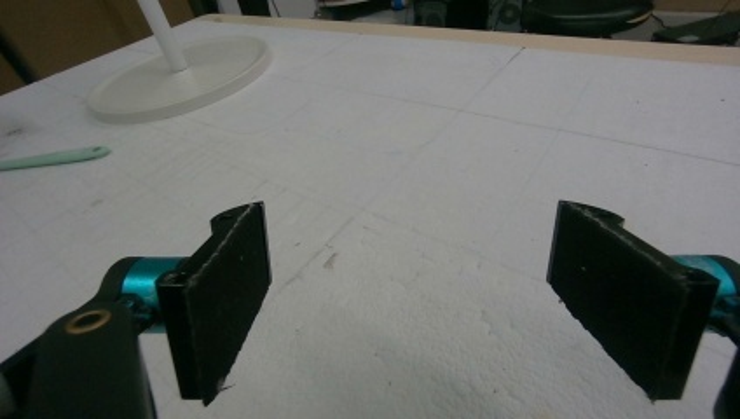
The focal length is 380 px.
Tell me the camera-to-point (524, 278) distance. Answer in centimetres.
16.9
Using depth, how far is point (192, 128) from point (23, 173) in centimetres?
15.1
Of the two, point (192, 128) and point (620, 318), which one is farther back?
point (192, 128)
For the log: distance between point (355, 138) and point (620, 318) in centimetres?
22.7
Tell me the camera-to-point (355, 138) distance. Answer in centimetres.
28.2
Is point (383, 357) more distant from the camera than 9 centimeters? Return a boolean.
true
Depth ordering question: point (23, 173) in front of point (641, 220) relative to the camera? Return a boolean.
false
